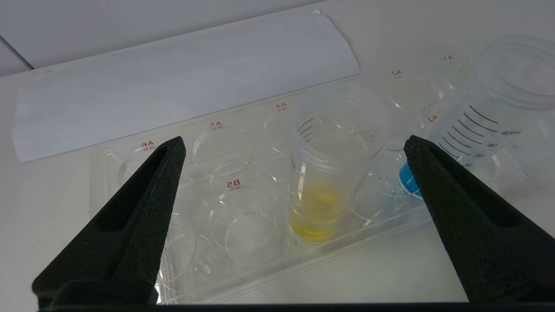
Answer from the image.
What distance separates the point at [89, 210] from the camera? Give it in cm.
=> 20.2 cm
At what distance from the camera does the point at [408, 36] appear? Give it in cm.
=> 28.9 cm
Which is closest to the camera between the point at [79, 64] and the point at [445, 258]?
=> The point at [445, 258]
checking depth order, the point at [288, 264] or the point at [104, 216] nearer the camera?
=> The point at [104, 216]
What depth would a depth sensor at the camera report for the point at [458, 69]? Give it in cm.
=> 26.6 cm
